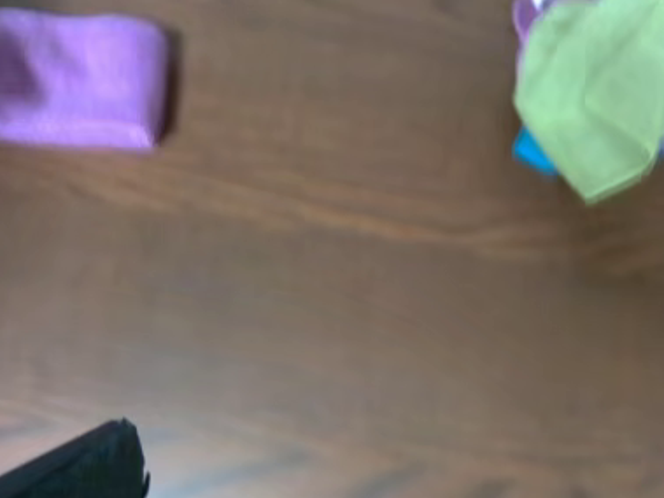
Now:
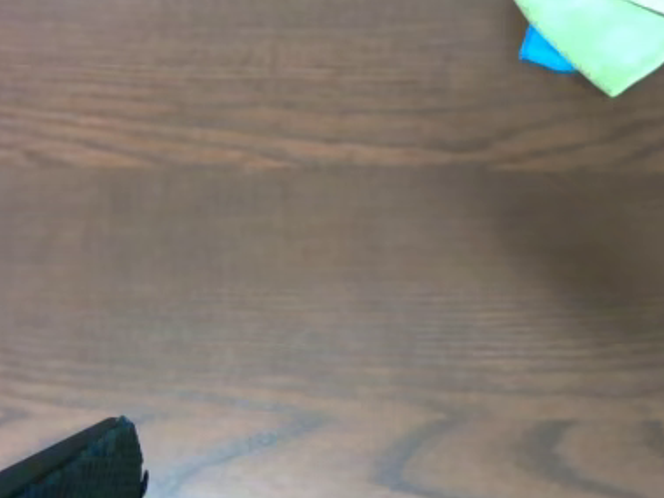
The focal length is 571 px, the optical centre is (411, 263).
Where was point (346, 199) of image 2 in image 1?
[347, 264]
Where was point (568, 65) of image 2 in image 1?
[551, 169]
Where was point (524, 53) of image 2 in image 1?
[516, 150]
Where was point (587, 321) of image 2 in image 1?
[538, 396]
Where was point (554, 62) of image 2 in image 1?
[540, 163]
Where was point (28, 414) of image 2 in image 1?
[53, 424]
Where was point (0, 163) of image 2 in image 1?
[44, 192]
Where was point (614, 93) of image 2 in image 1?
[587, 198]
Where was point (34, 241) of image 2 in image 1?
[69, 268]
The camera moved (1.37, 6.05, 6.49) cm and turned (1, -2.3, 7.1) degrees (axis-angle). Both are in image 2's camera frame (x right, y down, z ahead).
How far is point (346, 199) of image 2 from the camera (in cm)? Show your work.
In image 1: (347, 264)
Lens distortion: small
Corrected for the turn = (347, 264) rotated by (-1, 2.3, -7.1) degrees = (371, 280)
Parallax in y = 280 - 199 = 81 px
Pixels from centre = 280 - 263 = 17 px
Depth = (focal length * move down - pixels from centre * move ahead) / parallax = (571 * 6.05 - 17 * 6.49) / 81 = (3454.55 - 110.33) / 81 = 3344.22 / 81 = 41.3 cm
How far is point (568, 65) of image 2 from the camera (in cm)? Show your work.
In image 1: (551, 169)
Lens distortion: small
Corrected for the turn = (551, 169) rotated by (-1, 2.3, -7.1) degrees = (563, 160)
Parallax in y = 160 - 65 = 95 px
Pixels from centre = 160 - 263 = -103 px
Depth = (focal length * move down - pixels from centre * move ahead) / parallax = (571 * 6.05 - (-103) * 6.49) / 95 = (3454.55 - (-668.47)) / 95 = 4123.02 / 95 = 43.4 cm
